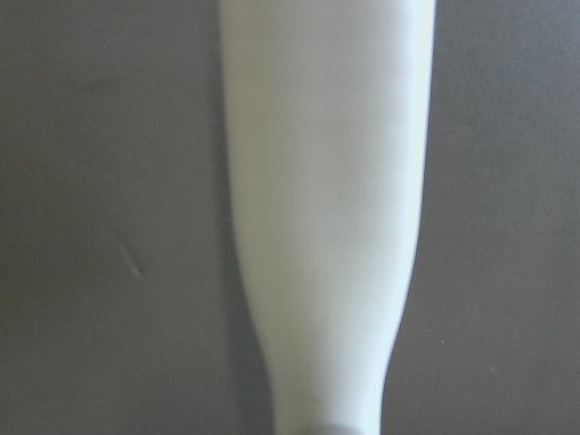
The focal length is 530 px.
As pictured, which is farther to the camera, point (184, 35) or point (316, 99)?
point (184, 35)

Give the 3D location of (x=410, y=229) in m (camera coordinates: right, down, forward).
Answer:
(0.033, 0.003, 0.147)

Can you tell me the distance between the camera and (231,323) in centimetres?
21.5

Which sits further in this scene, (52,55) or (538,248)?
(538,248)

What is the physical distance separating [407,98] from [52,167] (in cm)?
13.3

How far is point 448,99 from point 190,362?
0.480 ft

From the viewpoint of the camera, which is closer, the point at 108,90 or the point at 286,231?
the point at 286,231

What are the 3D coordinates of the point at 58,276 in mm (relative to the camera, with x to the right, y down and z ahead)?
(-92, 23, 206)

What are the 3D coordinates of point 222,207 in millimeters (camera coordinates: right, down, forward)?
(-26, -4, 204)

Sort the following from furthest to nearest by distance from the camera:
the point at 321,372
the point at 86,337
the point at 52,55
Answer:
the point at 86,337
the point at 52,55
the point at 321,372

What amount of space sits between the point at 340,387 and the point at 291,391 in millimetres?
11

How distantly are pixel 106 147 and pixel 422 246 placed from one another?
0.129 metres

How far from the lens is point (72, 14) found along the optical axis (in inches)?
7.30

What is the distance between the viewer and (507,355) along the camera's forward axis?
226 millimetres

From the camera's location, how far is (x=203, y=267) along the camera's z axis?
209 mm

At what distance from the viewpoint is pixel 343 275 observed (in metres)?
0.120

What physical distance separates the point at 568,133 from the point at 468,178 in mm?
41

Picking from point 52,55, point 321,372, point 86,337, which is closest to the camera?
point 321,372

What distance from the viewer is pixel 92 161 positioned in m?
0.197

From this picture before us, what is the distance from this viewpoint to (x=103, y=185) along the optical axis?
0.654 ft

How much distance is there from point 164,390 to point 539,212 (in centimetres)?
16.8

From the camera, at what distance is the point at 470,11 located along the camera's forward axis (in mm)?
195

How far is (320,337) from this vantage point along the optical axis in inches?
4.66
